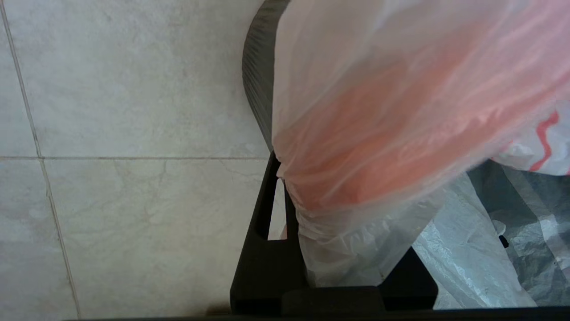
Looking through the camera, pixel <74, 99> is about 0.270 m away.
The distance from the camera to pixel <207, 198> comes out to 0.369 m.
The estimated depth of pixel <87, 227> from the camera is 0.334 m.
A string stretched from pixel <23, 111> to pixel <207, 198> would measure 0.200 m.
The z-distance from the camera to pixel <23, 111> is 0.262 m.
The camera is separated from pixel <48, 106> by 0.266 m.
